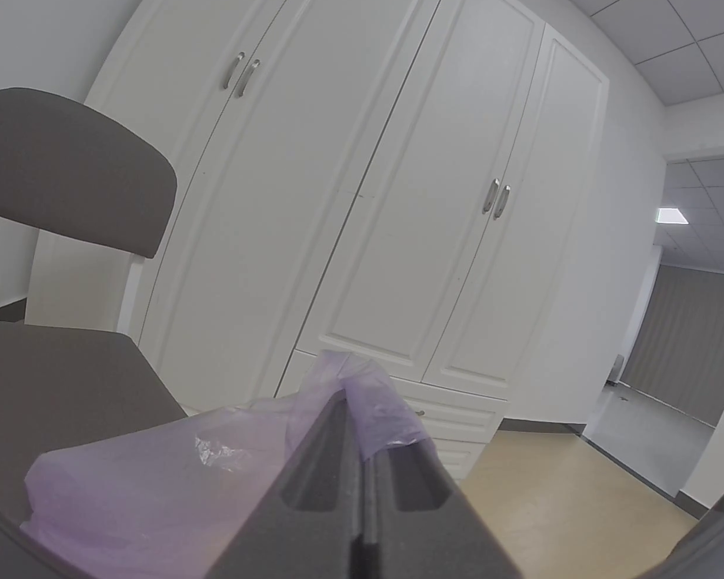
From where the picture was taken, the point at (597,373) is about 197 centimeters away.
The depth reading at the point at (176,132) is 61 centimeters.
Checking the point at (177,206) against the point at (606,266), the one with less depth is the point at (177,206).
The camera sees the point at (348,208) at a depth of 76 centimeters.
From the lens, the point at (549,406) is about 189 centimeters away.
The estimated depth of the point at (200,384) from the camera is 78 centimeters.
